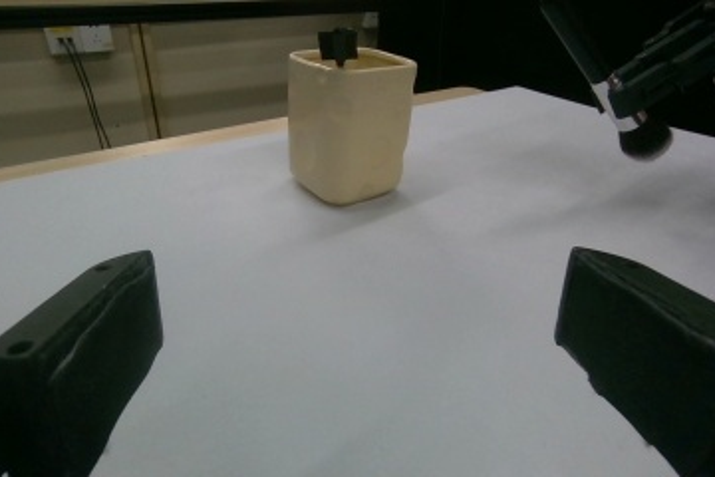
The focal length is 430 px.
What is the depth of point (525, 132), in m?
0.523
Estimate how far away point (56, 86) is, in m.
1.232
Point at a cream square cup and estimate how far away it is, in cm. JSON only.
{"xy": [352, 100], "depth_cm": 30.3}
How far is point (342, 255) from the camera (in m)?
0.302
